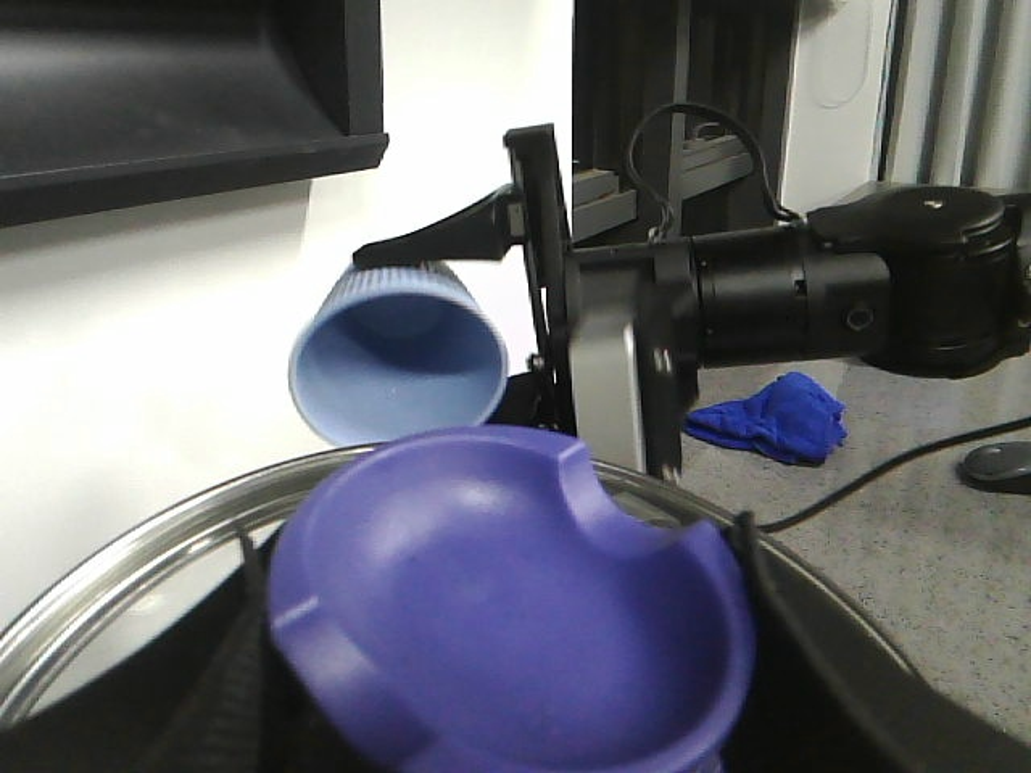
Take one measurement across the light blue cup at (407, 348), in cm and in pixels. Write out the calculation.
Actual span ≈ 8.6 cm
Opposite edges: (289, 364), (498, 336)
Apparent span = √((498 - 289)² + (364 - 336)²) = 211 px
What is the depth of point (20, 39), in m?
0.375
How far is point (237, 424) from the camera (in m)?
0.567
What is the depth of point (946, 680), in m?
0.509
